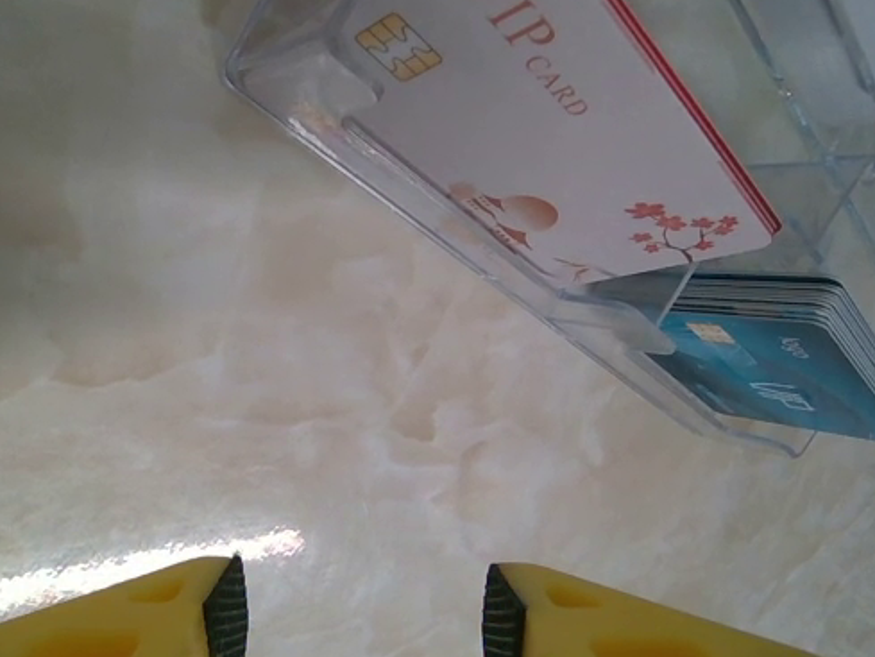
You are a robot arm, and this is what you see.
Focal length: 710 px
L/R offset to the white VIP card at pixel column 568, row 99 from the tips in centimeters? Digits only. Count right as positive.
3.1
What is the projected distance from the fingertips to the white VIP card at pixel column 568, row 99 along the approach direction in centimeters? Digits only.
4.4
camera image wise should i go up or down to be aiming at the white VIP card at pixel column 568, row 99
up
